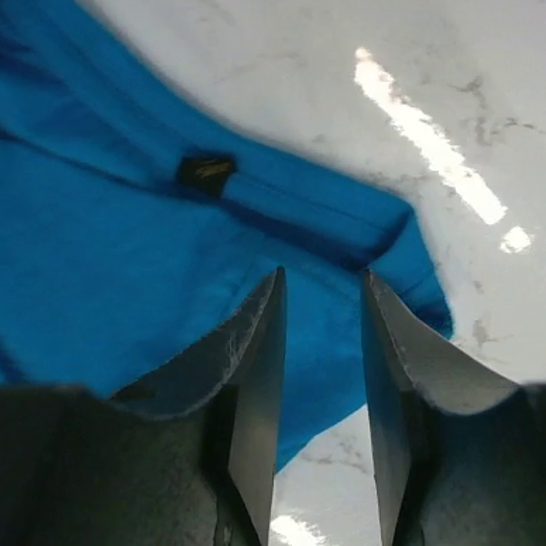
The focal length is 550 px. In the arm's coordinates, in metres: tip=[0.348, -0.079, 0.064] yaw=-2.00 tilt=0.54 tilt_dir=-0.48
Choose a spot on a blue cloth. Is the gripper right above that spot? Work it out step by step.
Blue cloth: at (47, 250)
Where the gripper would land: (318, 222)
Error right in the image ≈ -0.097 m
Error up in the image ≈ -0.009 m
Image right, in the arm's axes = (cos(yaw), sin(yaw)) = (cos(-2.00), sin(-2.00)) = (-0.416, -0.909)
Image up, in the arm's axes = (-sin(yaw), cos(yaw)) = (0.909, -0.416)
Move = error right × image right + error up × image up = -0.097 × (-0.416, -0.909) + (-0.009) × (0.909, -0.416) = (0.032, 0.092) m
New position = tip + move = (0.348, -0.079) + (0.032, 0.092) = (0.380, 0.013) m
Length of the move = √(0.032² + 0.092²) = 0.097 m
Lined up (within 0.02 m)? 0.097 ≥ 0.02, so no
